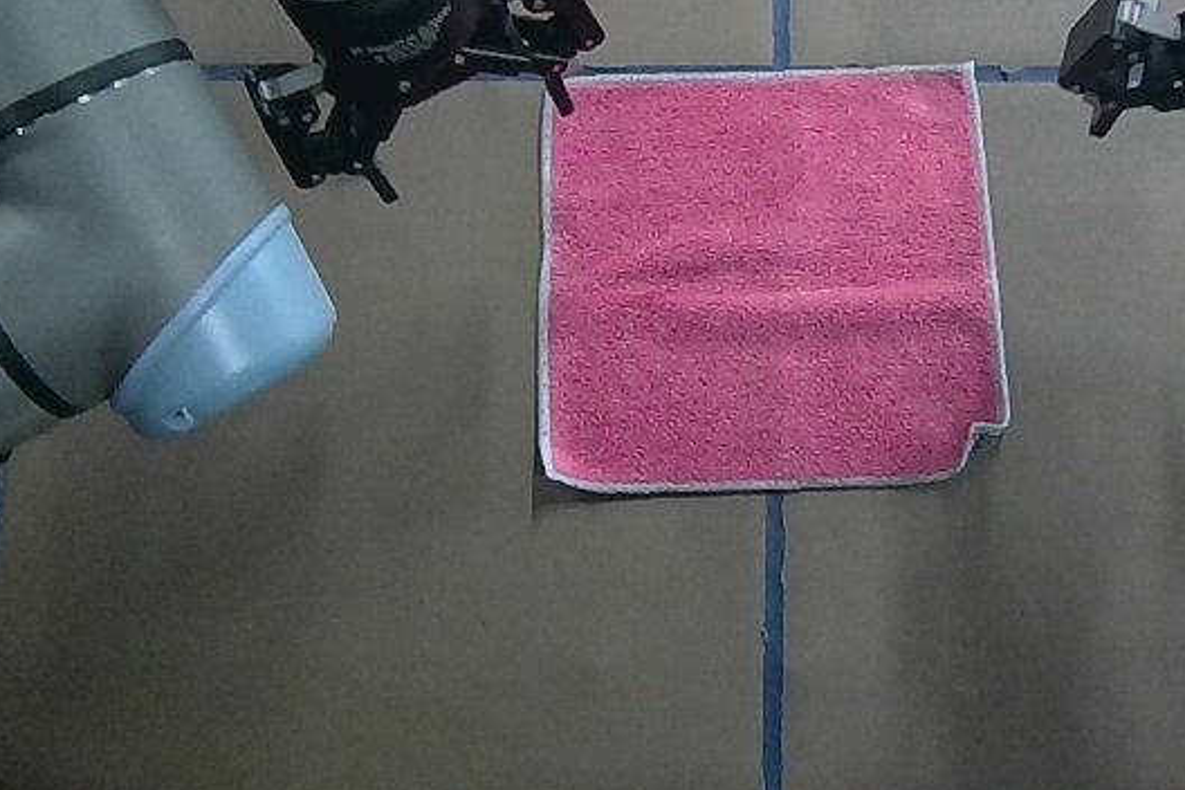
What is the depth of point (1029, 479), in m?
0.818
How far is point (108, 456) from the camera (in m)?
0.818
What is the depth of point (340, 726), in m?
0.768
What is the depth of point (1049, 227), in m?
0.863
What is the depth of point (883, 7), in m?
0.916
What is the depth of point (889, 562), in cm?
80.1
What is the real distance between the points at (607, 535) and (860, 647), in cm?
14.1
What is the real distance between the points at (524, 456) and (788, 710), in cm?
18.8
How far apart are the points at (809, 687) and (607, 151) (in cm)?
31.1
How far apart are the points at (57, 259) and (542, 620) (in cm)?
37.3
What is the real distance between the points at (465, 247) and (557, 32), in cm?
19.0
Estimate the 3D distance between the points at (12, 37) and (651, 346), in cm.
41.4
